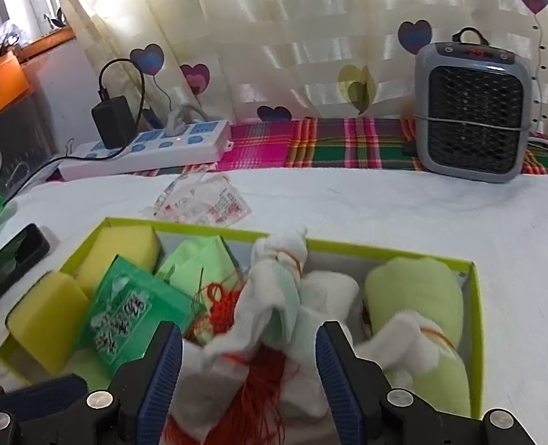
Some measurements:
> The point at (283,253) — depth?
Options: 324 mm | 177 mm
177 mm
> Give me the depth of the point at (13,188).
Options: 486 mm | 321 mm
486 mm
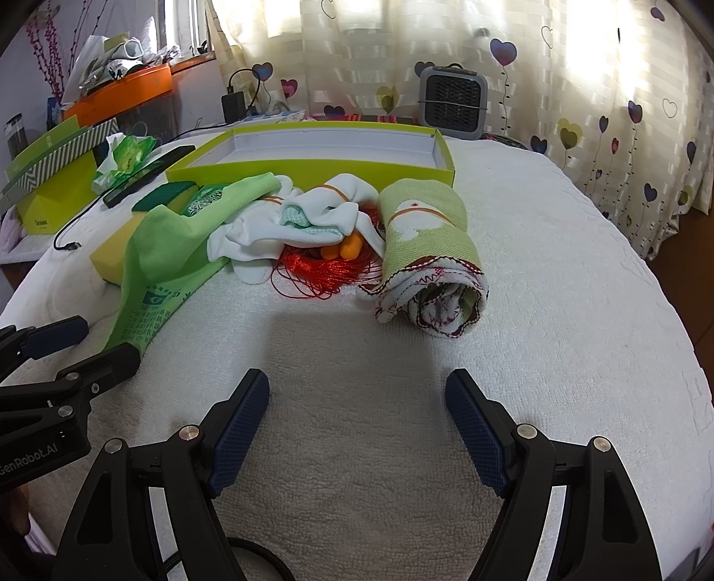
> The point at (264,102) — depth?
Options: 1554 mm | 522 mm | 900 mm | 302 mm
522 mm
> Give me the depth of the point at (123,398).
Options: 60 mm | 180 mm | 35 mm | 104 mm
104 mm
